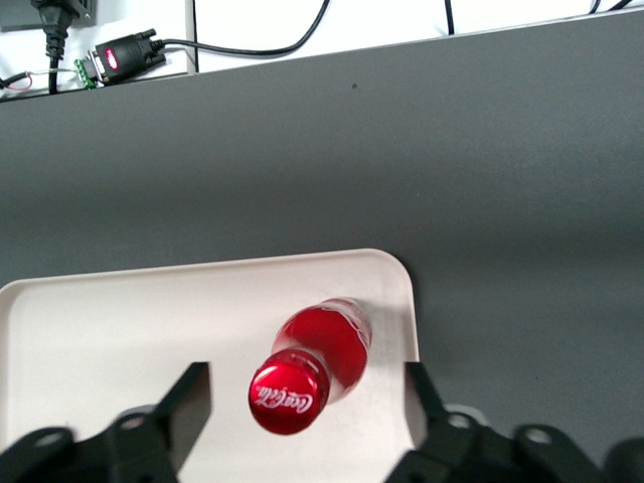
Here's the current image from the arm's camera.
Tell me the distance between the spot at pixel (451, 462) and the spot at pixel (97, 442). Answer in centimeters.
8.9 cm.
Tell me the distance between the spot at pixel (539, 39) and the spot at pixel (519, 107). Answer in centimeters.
6.3 cm.
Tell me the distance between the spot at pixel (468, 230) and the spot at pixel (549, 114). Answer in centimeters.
12.0 cm.
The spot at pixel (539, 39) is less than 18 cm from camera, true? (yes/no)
No.
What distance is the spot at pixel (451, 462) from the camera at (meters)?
0.079 m.
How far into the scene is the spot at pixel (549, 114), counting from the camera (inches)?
12.6 in.
